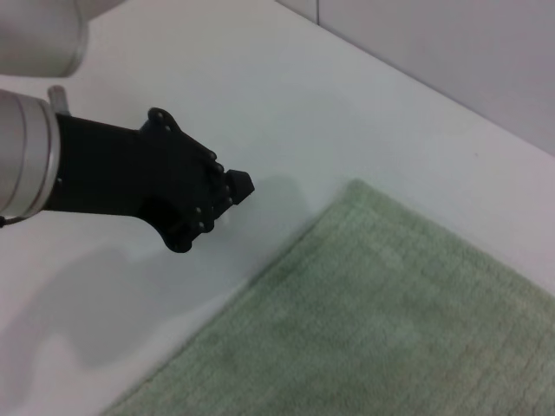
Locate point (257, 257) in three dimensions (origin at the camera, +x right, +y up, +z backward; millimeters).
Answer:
(-21, -40, -428)

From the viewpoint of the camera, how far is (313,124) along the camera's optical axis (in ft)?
1.681

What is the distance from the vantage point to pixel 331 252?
1.377 feet

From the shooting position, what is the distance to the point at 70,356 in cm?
38.7

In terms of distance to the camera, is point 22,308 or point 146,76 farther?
point 146,76

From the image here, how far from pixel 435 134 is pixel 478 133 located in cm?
3.9

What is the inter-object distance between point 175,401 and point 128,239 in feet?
0.484

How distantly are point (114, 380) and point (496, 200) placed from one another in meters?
0.336

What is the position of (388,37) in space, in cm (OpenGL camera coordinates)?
(10.6, 17.2, -52.9)

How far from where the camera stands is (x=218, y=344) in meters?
0.382

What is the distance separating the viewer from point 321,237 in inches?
16.82

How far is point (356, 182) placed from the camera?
452mm

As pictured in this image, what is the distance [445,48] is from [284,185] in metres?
0.194

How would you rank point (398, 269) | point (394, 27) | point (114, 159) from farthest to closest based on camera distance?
point (394, 27), point (398, 269), point (114, 159)

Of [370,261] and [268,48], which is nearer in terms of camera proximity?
[370,261]

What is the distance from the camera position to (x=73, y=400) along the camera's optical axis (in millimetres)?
368

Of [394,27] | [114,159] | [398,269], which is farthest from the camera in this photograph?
[394,27]

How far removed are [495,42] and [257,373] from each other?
0.327m

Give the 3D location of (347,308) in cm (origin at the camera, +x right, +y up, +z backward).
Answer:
(4.8, -7.4, -39.3)

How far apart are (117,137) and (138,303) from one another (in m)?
0.165

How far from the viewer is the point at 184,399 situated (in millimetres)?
361

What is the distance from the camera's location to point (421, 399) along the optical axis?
354 mm

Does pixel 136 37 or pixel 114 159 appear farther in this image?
pixel 136 37
